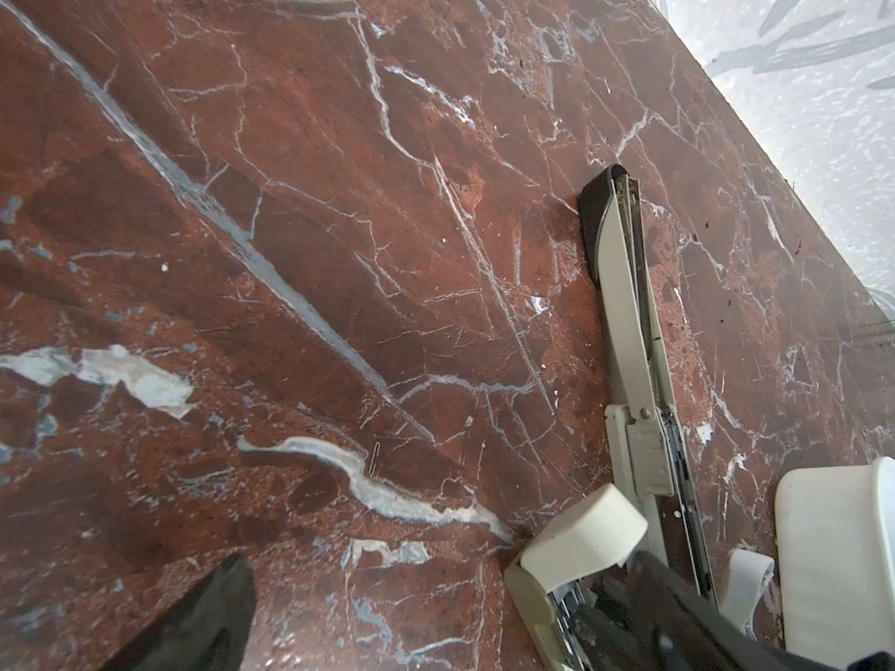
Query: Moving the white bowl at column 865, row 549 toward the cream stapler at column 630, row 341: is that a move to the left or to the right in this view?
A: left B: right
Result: A
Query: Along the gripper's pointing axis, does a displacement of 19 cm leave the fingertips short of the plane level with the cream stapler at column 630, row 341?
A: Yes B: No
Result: B
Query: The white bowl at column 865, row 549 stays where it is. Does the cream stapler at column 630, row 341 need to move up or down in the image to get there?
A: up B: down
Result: B
